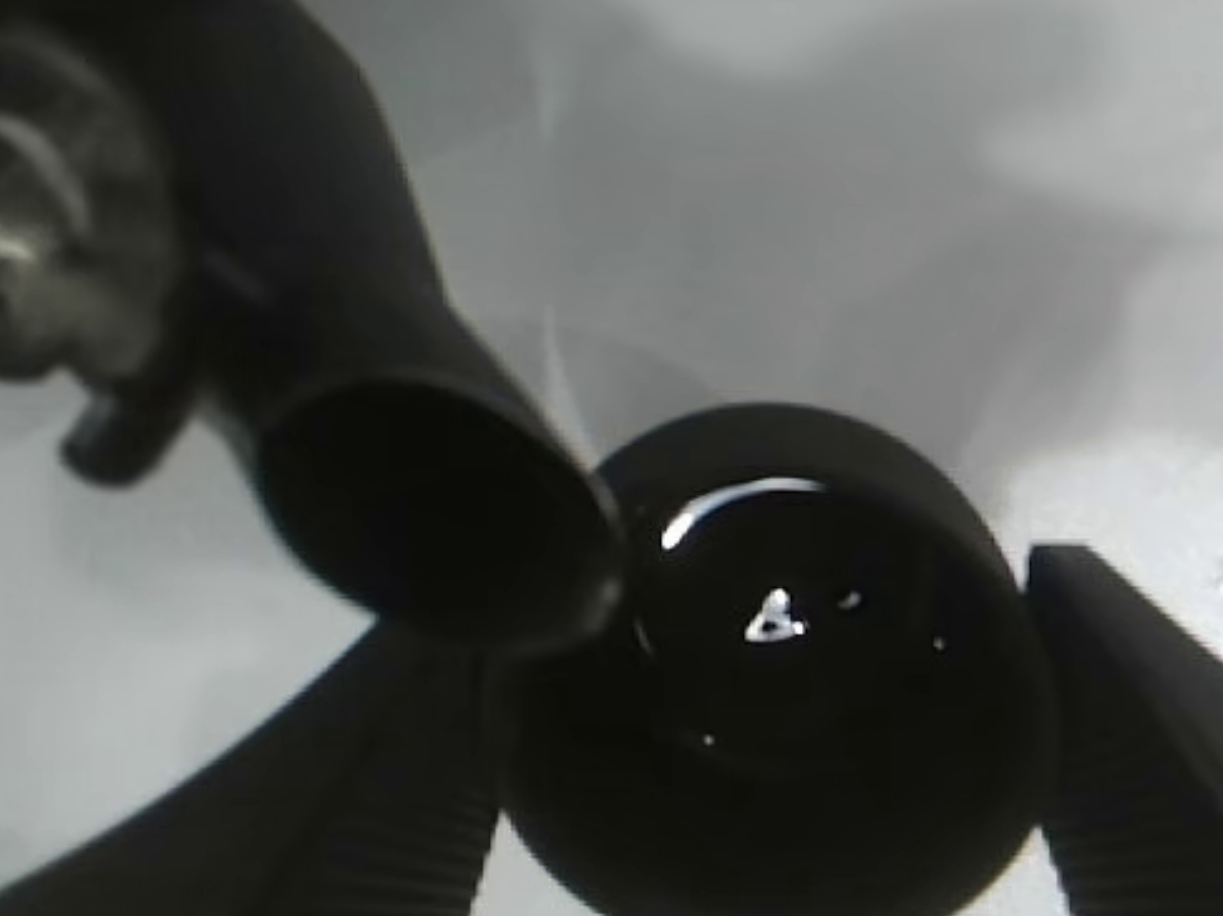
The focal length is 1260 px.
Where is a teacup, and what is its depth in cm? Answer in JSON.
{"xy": [793, 811], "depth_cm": 12.7}
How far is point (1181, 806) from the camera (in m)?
0.074
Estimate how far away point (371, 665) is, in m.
0.093
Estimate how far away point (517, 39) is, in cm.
14.9
